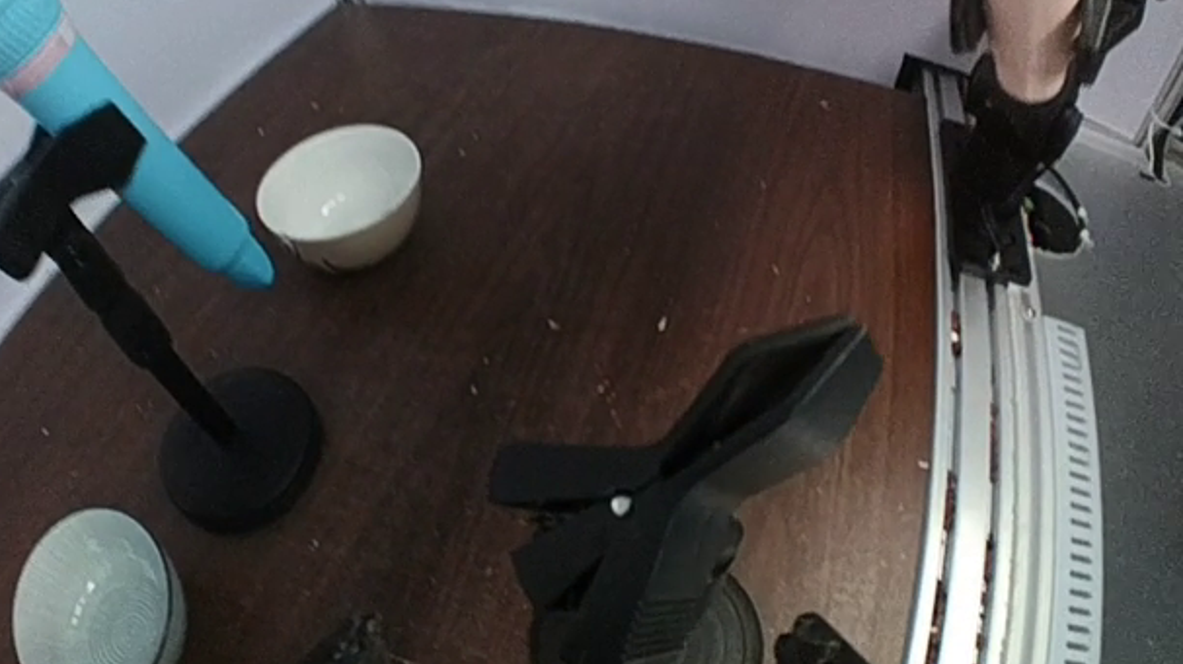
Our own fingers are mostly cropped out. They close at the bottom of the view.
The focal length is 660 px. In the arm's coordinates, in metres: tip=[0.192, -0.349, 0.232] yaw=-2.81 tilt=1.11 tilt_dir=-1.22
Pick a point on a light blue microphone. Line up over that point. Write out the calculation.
Light blue microphone: pixel (49, 76)
Spot straight below the gripper: (585, 659)
Error right in the image: about -0.180 m
Error up in the image: about 0.147 m
Image right, in the arm's axes = (cos(yaw), sin(yaw)) = (cos(-2.81), sin(-2.81)) = (-0.946, -0.326)
Image up, in the arm's axes = (-sin(yaw), cos(yaw)) = (0.326, -0.946)
Move = error right * image right + error up * image up = -0.180 * (-0.946, -0.326) + 0.147 * (0.326, -0.946) = (0.218, -0.080) m
New position = tip + move = (0.192, -0.349) + (0.218, -0.080) = (0.410, -0.429) m
Length of the move = sqrt(0.218^2 + (-0.080)^2) = 0.232 m
Lined up already (within 0.02 m)? 0.232 >= 0.02, so no
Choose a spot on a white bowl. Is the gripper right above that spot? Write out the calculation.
White bowl: pixel (98, 598)
Spot straight below the gripper: (585, 659)
Error right in the image: about -0.275 m
Error up in the image: about 0.029 m
Image right, in the arm's axes = (cos(yaw), sin(yaw)) = (cos(-2.81), sin(-2.81)) = (-0.946, -0.326)
Image up, in the arm's axes = (-sin(yaw), cos(yaw)) = (0.326, -0.946)
Move = error right * image right + error up * image up = -0.275 * (-0.946, -0.326) + 0.029 * (0.326, -0.946) = (0.270, 0.062) m
New position = tip + move = (0.192, -0.349) + (0.270, 0.062) = (0.462, -0.287) m
Length of the move = sqrt(0.270^2 + 0.062^2) = 0.277 m
Lined up (within 0.02 m)? 0.277 >= 0.02, so no
